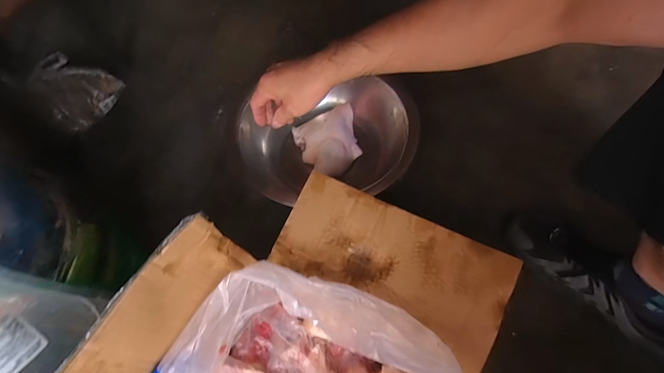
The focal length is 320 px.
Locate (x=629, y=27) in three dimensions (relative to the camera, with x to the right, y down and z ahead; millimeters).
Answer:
(210, -112, 228)

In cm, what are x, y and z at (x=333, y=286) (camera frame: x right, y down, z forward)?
(0.1, 11.8, 38.2)

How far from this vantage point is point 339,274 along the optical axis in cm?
43.5

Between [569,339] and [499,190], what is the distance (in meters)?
0.272

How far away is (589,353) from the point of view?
49.9cm

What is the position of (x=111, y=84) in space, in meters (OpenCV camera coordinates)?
(-0.509, -0.236, 0.747)

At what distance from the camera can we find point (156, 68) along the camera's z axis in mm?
846

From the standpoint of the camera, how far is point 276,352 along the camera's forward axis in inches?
17.95

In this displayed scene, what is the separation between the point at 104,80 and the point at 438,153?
767 millimetres

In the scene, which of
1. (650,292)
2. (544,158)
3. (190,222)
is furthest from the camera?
(544,158)

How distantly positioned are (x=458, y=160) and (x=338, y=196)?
34.6cm

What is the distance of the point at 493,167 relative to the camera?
0.671m

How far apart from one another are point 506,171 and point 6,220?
78.3 cm

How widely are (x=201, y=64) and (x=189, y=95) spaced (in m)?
0.091

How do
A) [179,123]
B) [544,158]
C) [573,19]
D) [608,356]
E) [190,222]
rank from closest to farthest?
[573,19]
[190,222]
[608,356]
[544,158]
[179,123]

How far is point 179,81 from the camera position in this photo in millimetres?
825

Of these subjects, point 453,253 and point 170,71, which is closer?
point 453,253

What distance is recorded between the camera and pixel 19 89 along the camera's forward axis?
65.5cm

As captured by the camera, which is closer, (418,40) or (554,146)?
(418,40)

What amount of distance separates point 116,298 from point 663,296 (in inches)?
24.11

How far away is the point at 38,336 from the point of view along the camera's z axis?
0.976ft

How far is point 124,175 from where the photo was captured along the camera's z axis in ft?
2.248

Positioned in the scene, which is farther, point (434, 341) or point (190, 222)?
point (434, 341)
